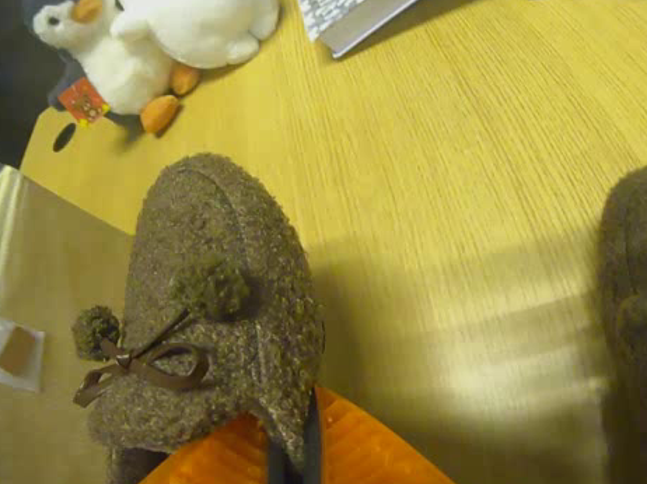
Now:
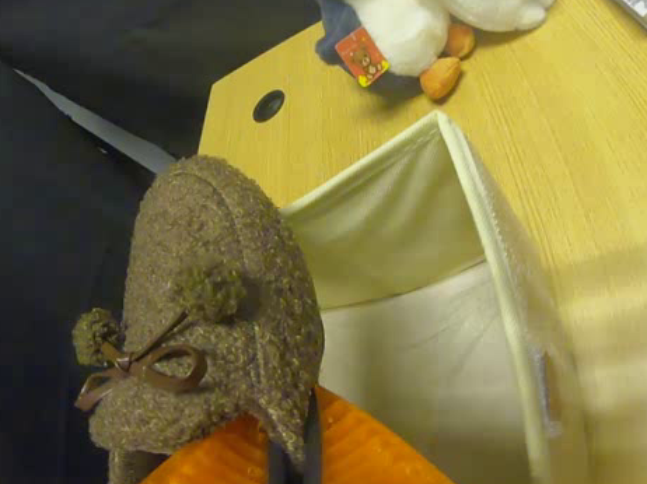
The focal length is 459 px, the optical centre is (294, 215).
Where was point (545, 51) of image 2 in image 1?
[246, 82]
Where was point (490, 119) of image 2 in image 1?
[184, 147]
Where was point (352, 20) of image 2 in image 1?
[77, 72]
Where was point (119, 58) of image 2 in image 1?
out of view
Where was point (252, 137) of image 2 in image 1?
[52, 165]
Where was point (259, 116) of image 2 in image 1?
[56, 147]
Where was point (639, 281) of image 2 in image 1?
hidden
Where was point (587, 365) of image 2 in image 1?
hidden
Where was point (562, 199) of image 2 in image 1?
hidden
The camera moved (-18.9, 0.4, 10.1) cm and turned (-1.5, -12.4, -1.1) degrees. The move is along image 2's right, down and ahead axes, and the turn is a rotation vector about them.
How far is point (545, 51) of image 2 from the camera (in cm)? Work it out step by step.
Match in image 1: (246, 82)
Lens distortion: too large to triangulate
Depth ≈ 36.6 cm
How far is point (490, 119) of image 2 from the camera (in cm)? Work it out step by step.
Match in image 1: (184, 147)
Lens distortion: too large to triangulate
Depth ≈ 38.2 cm
